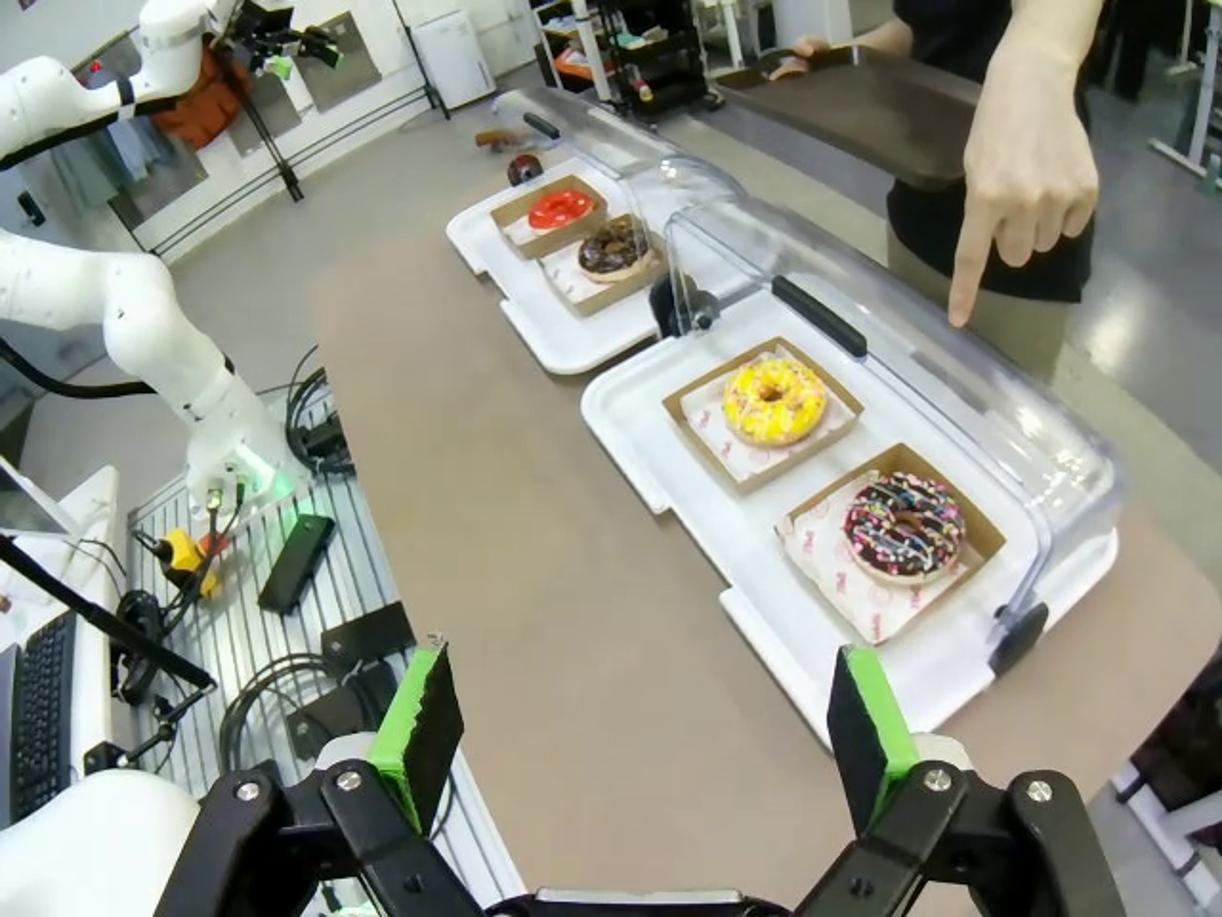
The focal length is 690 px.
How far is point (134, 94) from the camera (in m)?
0.72
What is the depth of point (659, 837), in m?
0.45
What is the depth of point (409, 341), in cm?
87.4
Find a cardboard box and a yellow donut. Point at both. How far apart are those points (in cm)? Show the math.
Cardboard box: at (770, 463), depth ≈ 61.2 cm
Yellow donut: at (774, 402), depth ≈ 64.6 cm
Difference in the image plane ≈ 6.0 cm
Depth difference = 64.6 - 61.2 = 3.4 cm
Total distance = sqrt(difference in the image plane^2 + depth difference^2) = sqrt(6.0^2 + 3.4^2) = 6.9 cm
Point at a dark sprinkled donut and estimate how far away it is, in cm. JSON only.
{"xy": [617, 247], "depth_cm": 83.4}
